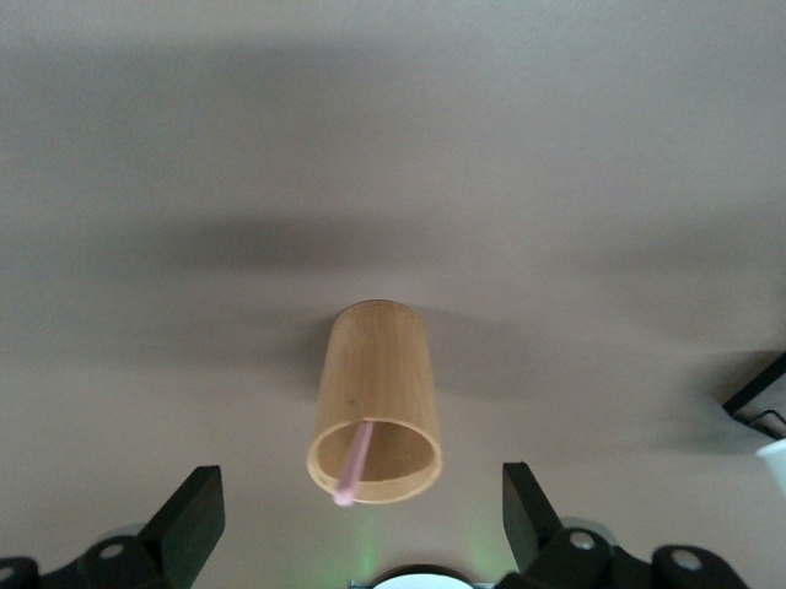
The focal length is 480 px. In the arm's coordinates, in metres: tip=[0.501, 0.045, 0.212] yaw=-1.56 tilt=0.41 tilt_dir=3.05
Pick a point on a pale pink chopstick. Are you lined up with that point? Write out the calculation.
Pale pink chopstick: pixel (345, 491)
Spot straight below the gripper: (389, 234)
Error right in the image ≈ -0.011 m
Error up in the image ≈ -0.039 m
Image right, in the arm's axes = (cos(yaw), sin(yaw)) = (cos(-1.56), sin(-1.56)) = (0.011, -1.000)
Image up, in the arm's axes = (-sin(yaw), cos(yaw)) = (1.000, 0.011)
Move = error right × image right + error up × image up = -0.011 × (0.011, -1.000) + (-0.039) × (1.000, 0.011) = (-0.039, 0.011) m
New position = tip + move = (0.501, 0.045) + (-0.039, 0.011) = (0.462, 0.056) m
Distance to move = √((-0.039)² + 0.011²) = 0.041 m
Lined up (within 0.02 m)? 0.041 ≥ 0.02, so no
